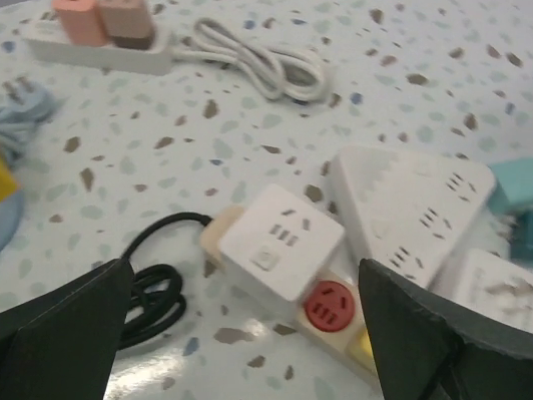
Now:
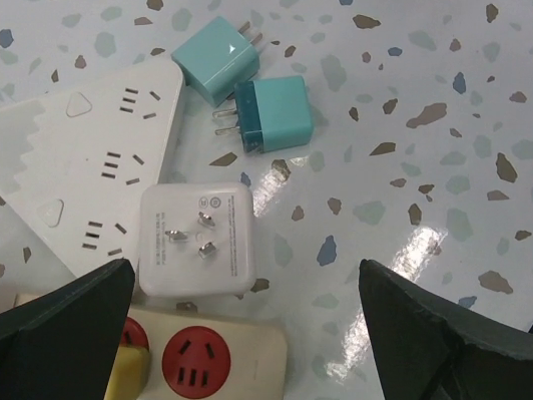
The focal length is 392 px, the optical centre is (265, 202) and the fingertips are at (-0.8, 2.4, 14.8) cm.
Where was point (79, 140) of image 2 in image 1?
[414, 191]
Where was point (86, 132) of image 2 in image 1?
[420, 188]
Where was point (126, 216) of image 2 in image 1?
[426, 256]
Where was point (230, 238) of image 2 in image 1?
[526, 313]
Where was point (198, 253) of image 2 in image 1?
[502, 310]
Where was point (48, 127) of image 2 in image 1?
[397, 172]
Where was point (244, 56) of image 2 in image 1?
out of view
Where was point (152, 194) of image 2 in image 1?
[478, 254]
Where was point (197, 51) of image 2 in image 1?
[511, 173]
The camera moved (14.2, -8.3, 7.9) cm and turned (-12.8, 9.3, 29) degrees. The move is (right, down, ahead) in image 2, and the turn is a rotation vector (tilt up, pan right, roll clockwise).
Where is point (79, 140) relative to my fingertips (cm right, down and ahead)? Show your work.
Match in image 1: (414, 191)
Lens distortion: small
With the camera's turn undone = (414, 191) rotated by (12.8, -9.3, -29) degrees = (307, 51)
Parallax in x = 307 - 79 = 228 px
Pixels from centre = 307 - 265 = 42 px
Depth = (focal length * move right - pixels from centre * move ahead) / parallax = (392 * 14.2 - 42 * 7.9) / 228 = (5566.4 - 331.8) / 228 = 5234.6 / 228 = 23.0 cm
Right of the camera = (x - centre x) * depth / focal length = (79 - 265) * 23.0 / 392 = -10.9 cm
Down from the camera = (y - centre y) * depth / focal length = (140 - 202) * 23.0 / 392 = -3.6 cm
Offset = (right, down, depth) - fingertips = (-10.9, -3.6, 23.0) - (-0.8, 2.4, 14.8) = (-10.1, -6.0, 8.2) cm
Between the fingers? no
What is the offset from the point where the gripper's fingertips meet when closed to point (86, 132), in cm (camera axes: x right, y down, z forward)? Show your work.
Match in image 1: (420, 188)
Lens distortion: small
With the camera's turn undone = (420, 188) rotated by (12.8, -9.3, -29) degrees = (311, 45)
Parallax in x = 311 - 86 = 225 px
Pixels from centre = 311 - 265 = 46 px
Depth = (focal length * move right - pixels from centre * move ahead) / parallax = (392 * 14.2 - 46 * 7.9) / 225 = (5566.4 - 363.4) / 225 = 5203 / 225 = 23.1 cm
Right of the camera = (x - centre x) * depth / focal length = (86 - 265) * 23.1 / 392 = -10.5 cm
Down from the camera = (y - centre y) * depth / focal length = (132 - 202) * 23.1 / 392 = -4.1 cm
Offset = (right, down, depth) - fingertips = (-10.5, -4.1, 23.1) - (-0.8, 2.4, 14.8) = (-9.7, -6.5, 8.3) cm
Between the fingers? no
